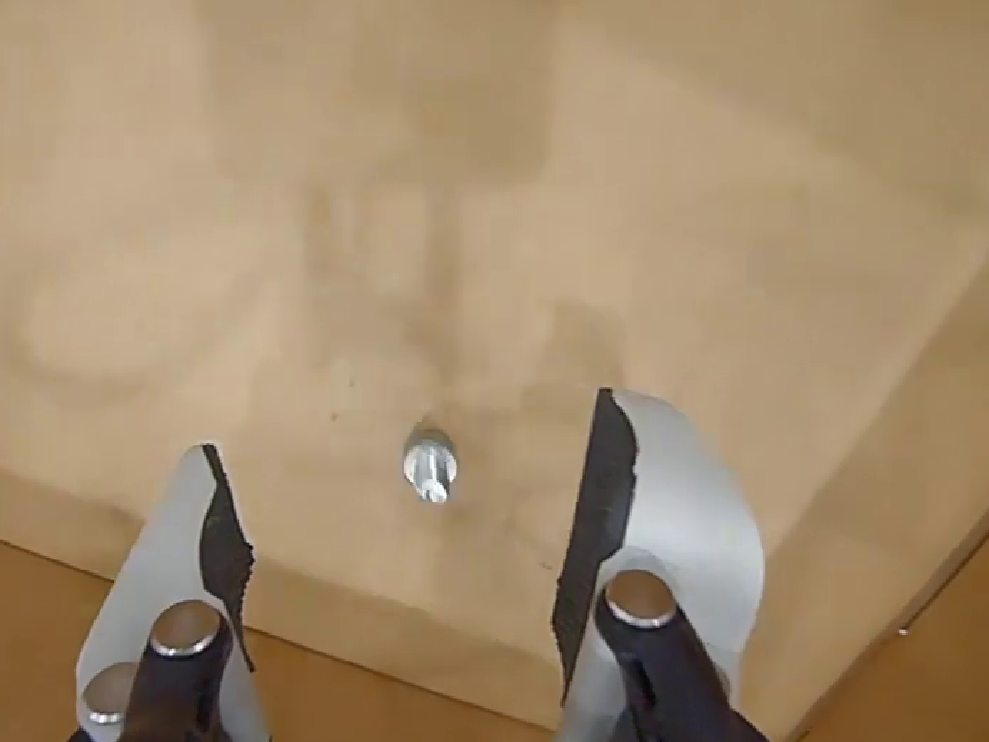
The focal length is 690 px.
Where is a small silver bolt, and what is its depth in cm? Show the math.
Location: (432, 466)
Edge pixels: (420, 499), (438, 430)
Apparent span = sqrt((438 - 420)**2 + (499 - 430)**2) = 71 px
Real span ~ 1.6 cm
Depth = focal length * real span / apparent span = 690 * 1.6 / 71 = 15.5 cm
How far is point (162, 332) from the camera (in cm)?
15.9
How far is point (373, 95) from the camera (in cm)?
13.2
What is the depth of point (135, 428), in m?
0.170
